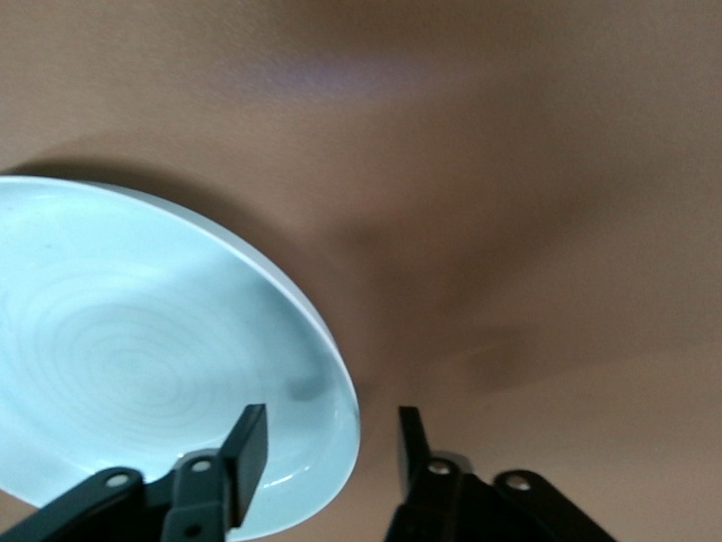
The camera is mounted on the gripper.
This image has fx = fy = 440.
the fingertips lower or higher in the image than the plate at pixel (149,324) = lower
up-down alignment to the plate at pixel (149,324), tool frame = 4 centimeters up
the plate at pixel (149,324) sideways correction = 7 centimeters to the left
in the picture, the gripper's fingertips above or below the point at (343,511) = above
